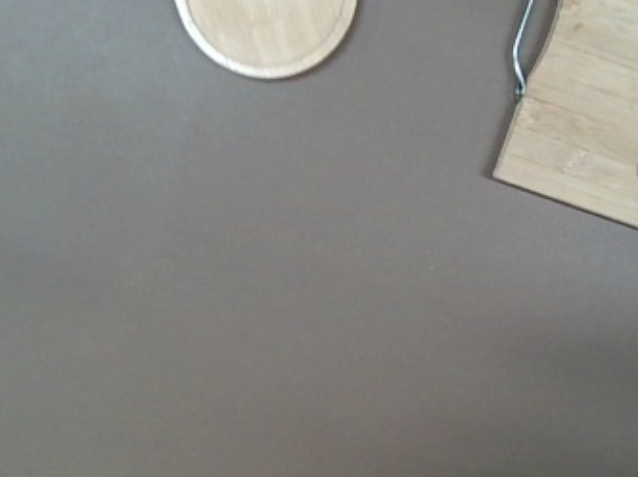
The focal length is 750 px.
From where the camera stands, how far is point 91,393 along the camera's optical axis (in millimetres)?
617

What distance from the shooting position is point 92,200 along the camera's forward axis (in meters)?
0.60

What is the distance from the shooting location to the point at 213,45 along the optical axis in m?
0.57

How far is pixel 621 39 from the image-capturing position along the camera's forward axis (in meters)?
0.55

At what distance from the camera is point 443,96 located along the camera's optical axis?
575 mm

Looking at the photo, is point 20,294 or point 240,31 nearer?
point 240,31

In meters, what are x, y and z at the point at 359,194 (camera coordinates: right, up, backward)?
(0.033, 0.034, -0.587)

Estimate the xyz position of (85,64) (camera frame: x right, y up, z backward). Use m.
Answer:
(-0.177, 0.133, -0.592)

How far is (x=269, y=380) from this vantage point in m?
0.61

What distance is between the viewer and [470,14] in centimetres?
56.8

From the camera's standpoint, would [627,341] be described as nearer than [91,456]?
Yes

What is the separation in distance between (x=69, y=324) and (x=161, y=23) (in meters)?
0.25

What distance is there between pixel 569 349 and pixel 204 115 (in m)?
0.34

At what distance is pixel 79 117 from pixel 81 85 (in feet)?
0.08

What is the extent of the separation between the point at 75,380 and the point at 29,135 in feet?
0.65

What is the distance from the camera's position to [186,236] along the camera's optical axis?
599mm

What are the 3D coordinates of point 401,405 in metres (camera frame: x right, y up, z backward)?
(0.068, -0.137, -0.600)

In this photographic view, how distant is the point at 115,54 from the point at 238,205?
0.482 ft

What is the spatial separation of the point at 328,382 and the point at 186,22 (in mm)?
299

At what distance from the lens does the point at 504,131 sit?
1.884ft
